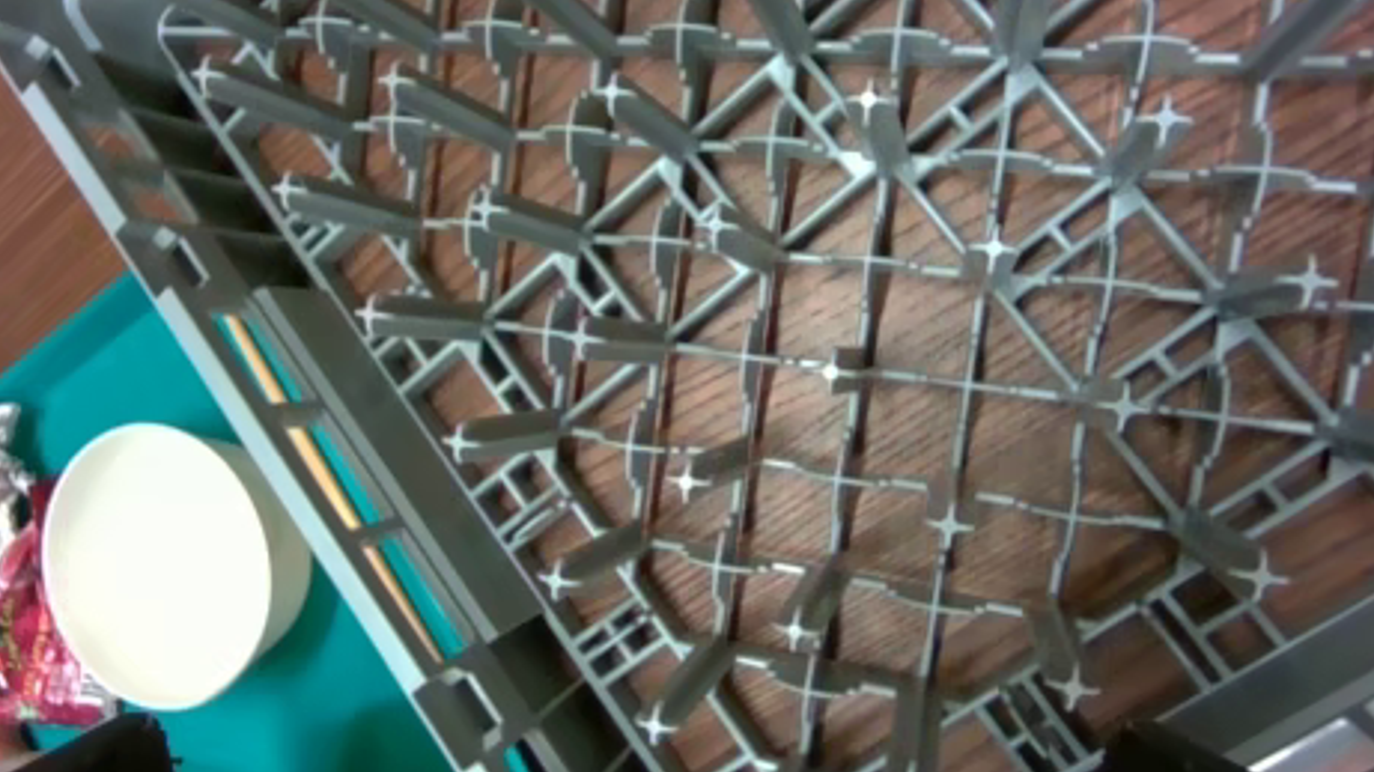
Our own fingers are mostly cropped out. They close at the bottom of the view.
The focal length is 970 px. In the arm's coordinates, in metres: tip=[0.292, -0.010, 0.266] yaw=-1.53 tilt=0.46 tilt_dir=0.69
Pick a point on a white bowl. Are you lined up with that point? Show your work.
White bowl: at (174, 543)
Where the gripper would land: (850, 468)
Offset right in the image ~ -0.271 m
Offset up in the image ~ -0.038 m
Image right, in the arm's axes = (cos(yaw), sin(yaw)) = (cos(-1.53), sin(-1.53)) = (0.041, -0.999)
Image up, in the arm's axes = (-sin(yaw), cos(yaw)) = (0.999, 0.041)
Move = offset right * image right + offset up * image up = -0.271 * (0.041, -0.999) + (-0.038) * (0.999, 0.041) = (-0.049, 0.269) m
New position = tip + move = (0.292, -0.010) + (-0.049, 0.269) = (0.243, 0.259) m
Distance to move = sqrt((-0.049)**2 + 0.269**2) = 0.273 m
Lined up (within 0.02 m)? 0.273 >= 0.02, so no
